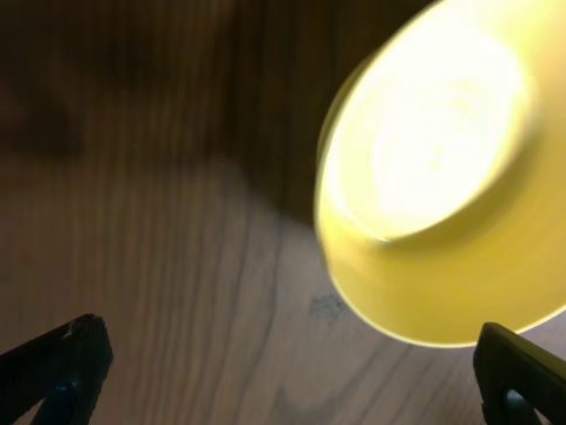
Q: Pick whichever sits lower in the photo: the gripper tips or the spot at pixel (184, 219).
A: the gripper tips
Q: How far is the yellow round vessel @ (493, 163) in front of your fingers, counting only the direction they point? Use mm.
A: 84 mm
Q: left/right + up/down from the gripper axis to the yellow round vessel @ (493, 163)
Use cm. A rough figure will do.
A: 9 cm right, 2 cm up
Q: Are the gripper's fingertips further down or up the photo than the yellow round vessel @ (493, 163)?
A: down
